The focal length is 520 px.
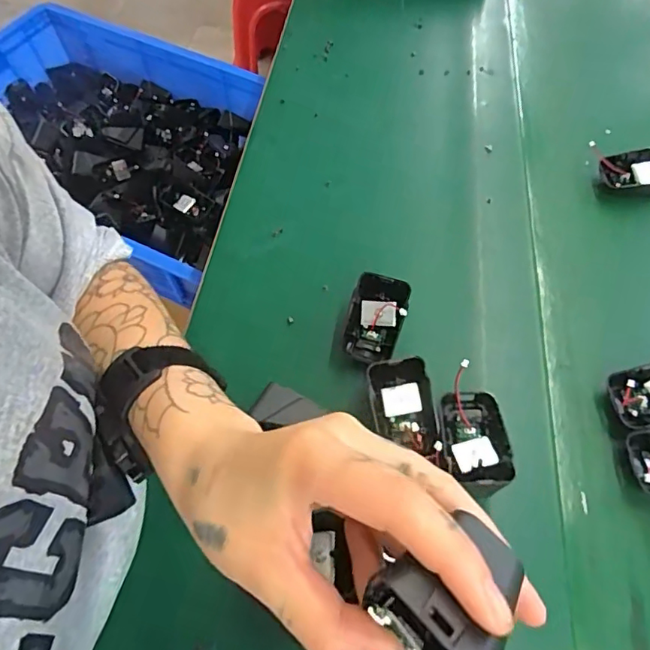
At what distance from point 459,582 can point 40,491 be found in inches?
6.91

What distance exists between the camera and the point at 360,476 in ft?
0.62

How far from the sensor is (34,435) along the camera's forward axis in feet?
0.79

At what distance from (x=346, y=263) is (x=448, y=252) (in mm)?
98

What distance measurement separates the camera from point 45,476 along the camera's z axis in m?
0.24

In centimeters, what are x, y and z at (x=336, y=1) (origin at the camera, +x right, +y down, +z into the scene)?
(1.5, -45.2, 65.7)

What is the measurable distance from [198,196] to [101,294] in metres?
0.42

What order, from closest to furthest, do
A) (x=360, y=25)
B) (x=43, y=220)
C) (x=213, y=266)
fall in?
(x=43, y=220) < (x=213, y=266) < (x=360, y=25)

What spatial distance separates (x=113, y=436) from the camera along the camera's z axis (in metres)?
0.31

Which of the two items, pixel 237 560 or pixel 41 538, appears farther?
pixel 41 538

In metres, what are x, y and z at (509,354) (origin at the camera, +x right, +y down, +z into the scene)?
(0.155, 0.022, 0.434)

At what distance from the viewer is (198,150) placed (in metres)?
0.80

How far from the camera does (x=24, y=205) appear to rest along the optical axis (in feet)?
0.90

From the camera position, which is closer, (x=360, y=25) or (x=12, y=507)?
(x=12, y=507)

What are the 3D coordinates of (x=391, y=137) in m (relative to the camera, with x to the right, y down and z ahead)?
(0.076, -0.213, 0.552)

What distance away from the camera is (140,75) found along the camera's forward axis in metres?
0.97

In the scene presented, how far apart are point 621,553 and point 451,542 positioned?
0.27 meters

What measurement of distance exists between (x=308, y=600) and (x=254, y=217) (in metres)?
0.35

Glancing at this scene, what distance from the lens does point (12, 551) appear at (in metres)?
0.24

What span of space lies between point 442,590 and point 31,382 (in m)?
0.18

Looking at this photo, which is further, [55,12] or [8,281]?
[55,12]

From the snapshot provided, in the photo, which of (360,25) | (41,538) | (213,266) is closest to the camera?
(41,538)

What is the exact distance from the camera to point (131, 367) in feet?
1.01
